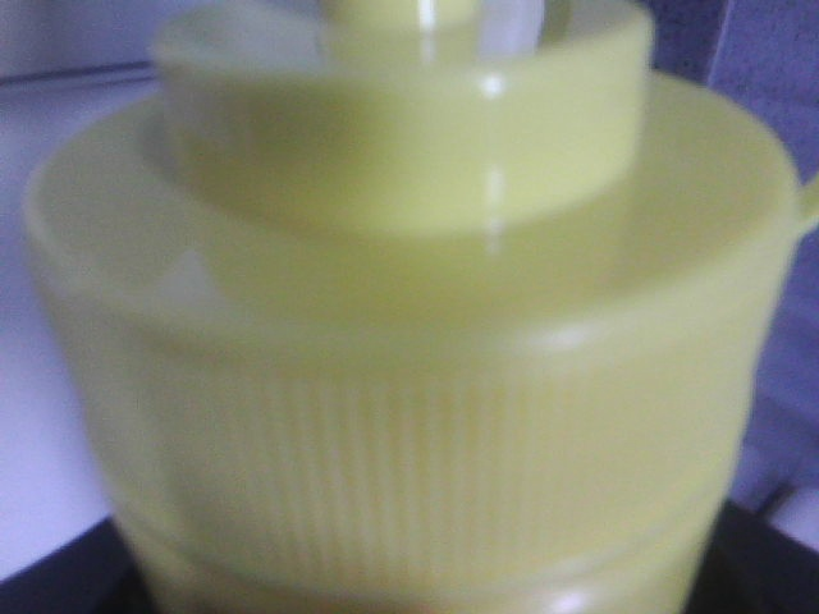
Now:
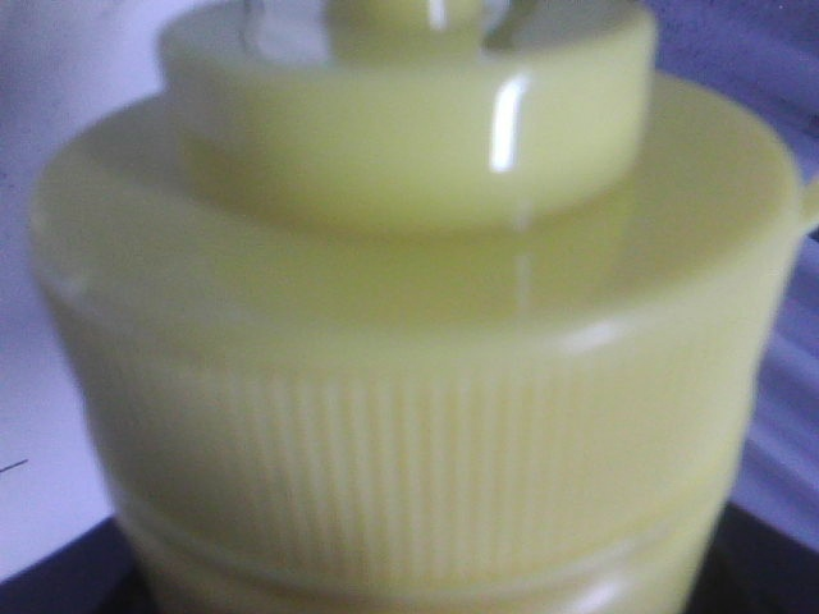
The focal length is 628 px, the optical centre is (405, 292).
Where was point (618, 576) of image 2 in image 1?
on the gripper
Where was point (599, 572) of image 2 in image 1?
on the gripper
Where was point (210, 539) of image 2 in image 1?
on the gripper
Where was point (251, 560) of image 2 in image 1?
on the gripper
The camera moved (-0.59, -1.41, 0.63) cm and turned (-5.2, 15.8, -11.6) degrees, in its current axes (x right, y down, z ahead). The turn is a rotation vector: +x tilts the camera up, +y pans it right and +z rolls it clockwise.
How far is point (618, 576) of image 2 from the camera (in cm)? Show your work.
Same point in image 1: it moves with the camera, so can't triangulate
Estimated depth: about 6.6 cm
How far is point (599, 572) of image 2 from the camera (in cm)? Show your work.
Same point in image 1: it moves with the camera, so can't triangulate
Estimated depth: about 6.7 cm
